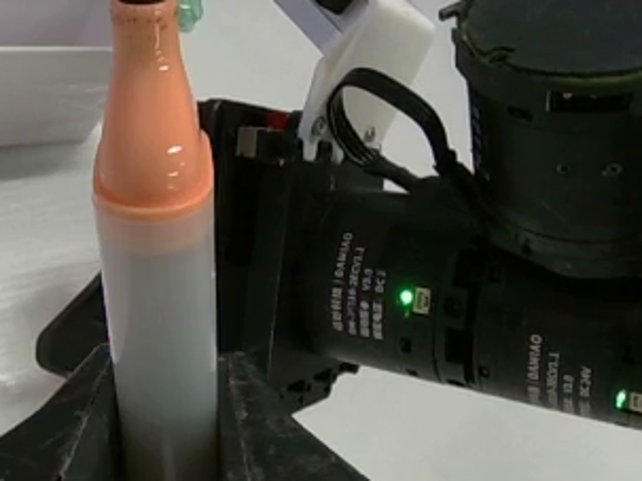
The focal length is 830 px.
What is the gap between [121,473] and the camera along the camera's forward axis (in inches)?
3.37

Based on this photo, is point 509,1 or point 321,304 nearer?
point 509,1

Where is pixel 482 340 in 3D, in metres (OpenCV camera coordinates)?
(0.043, 0.027, 0.232)

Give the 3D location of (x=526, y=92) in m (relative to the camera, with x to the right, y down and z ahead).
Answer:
(0.041, -0.030, 0.178)

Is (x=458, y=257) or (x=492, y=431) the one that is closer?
(x=458, y=257)

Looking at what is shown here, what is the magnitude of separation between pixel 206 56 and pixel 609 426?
326 mm

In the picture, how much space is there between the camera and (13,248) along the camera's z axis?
13.23 inches

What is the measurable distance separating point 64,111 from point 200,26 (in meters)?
0.147

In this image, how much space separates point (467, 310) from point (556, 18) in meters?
0.081

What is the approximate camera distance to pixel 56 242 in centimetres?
35.0

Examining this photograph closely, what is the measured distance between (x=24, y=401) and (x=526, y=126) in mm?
218

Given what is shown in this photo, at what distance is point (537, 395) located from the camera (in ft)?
0.761

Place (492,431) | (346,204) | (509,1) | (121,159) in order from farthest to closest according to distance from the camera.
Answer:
(492,431)
(346,204)
(509,1)
(121,159)

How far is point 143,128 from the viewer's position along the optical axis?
89mm

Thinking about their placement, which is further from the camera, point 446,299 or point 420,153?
point 420,153

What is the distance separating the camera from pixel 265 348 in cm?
24.4

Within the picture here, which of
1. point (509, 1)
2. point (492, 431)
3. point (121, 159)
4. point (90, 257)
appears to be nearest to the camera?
point (121, 159)

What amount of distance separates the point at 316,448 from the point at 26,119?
0.288 m

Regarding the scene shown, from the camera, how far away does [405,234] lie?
243 mm

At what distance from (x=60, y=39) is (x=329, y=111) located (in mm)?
179

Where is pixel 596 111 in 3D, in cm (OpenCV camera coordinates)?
(5.4, -2.6, 17.6)

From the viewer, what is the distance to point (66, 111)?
351 millimetres

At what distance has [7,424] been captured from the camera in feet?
0.983
